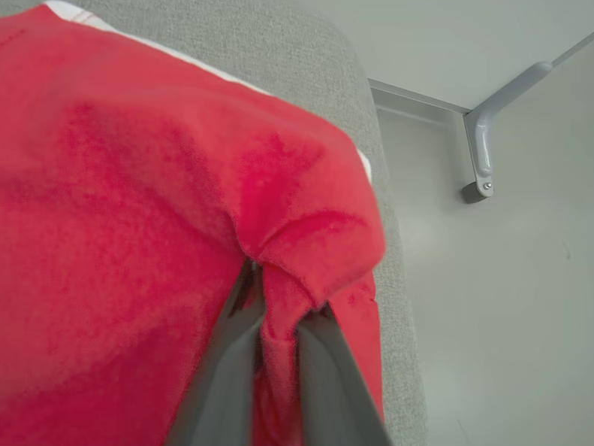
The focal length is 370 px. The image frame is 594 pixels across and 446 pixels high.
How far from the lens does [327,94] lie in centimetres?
28.2

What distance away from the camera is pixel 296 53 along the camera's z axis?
0.282 m

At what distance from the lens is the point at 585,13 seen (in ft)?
1.853

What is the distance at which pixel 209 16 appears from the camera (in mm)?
251

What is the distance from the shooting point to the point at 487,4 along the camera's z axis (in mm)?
556

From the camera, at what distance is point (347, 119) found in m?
0.283

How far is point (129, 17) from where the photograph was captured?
218 millimetres

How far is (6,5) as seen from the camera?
0.184m

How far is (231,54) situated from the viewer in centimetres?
24.9
